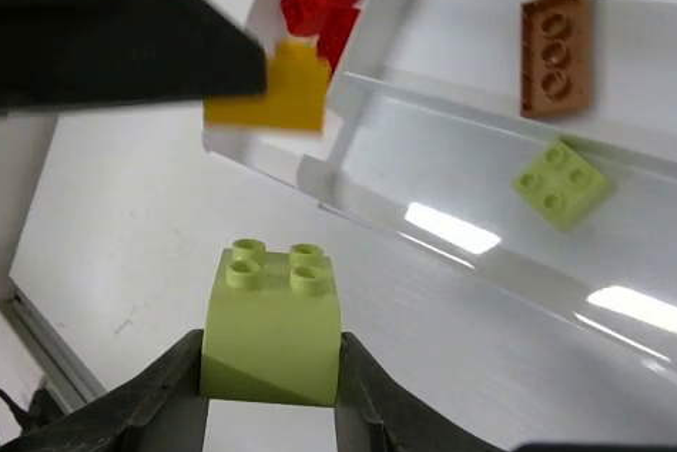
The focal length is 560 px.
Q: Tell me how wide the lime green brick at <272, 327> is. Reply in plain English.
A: It measures about 3.1 cm.
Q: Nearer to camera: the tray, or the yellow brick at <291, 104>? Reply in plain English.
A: The yellow brick is the nearer one.
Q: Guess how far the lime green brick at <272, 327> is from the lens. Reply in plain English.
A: Its depth is about 12.9 cm.
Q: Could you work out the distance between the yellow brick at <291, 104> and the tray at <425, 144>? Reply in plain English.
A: The distance is about 21.5 cm.
